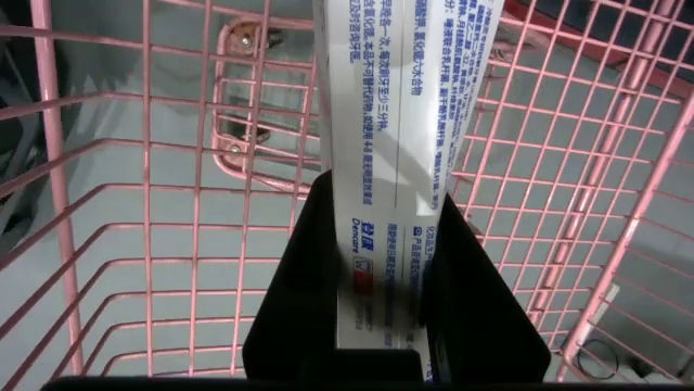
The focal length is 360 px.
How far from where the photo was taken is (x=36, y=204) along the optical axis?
752 millimetres

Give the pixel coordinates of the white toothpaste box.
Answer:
(399,98)

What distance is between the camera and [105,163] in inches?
28.94

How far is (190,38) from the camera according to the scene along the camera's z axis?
0.649m

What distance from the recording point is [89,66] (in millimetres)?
662

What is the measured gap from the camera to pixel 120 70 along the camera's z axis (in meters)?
0.668

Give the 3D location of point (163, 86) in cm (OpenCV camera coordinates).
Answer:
(-34.5, -21.8, 68.0)

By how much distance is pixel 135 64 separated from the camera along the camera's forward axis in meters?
0.660

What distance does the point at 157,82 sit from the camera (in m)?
0.676

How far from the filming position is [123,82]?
0.679 meters
